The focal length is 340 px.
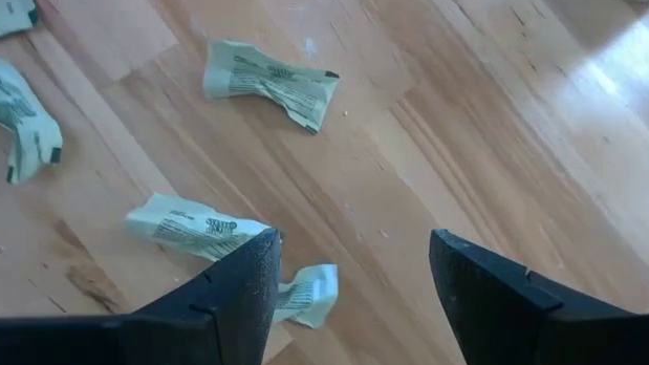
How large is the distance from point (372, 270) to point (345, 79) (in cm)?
9.5

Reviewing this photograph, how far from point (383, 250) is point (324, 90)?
0.267ft

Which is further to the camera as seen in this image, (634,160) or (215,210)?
(634,160)

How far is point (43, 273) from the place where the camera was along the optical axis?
14.4cm

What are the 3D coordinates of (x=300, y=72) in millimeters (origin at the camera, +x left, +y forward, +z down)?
(11, 159, -51)

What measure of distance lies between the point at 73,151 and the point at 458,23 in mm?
203

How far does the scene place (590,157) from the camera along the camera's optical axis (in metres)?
0.184

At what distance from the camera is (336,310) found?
0.157m

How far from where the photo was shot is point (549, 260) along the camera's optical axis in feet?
0.569

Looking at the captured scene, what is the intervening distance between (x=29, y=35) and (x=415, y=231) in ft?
0.666

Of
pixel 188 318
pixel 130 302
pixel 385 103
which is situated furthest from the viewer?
pixel 385 103

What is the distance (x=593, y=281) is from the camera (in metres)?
0.175

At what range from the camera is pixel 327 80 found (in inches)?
6.41

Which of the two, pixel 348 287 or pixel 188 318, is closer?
pixel 188 318

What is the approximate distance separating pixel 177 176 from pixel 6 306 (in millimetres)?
86

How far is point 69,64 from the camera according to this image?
15.7 centimetres

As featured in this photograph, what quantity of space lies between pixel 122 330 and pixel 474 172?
17.2cm

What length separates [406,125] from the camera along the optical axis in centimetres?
17.4

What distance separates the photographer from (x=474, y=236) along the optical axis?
170mm

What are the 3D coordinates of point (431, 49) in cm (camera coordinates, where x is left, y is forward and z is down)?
(-5.7, 18.1, -7.1)

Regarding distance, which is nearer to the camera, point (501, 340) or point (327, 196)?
point (501, 340)

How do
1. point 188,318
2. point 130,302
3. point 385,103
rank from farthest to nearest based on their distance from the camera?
point 385,103 > point 130,302 > point 188,318

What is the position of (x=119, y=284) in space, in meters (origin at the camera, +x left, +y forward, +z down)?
(0.089, 0.147, 0.044)
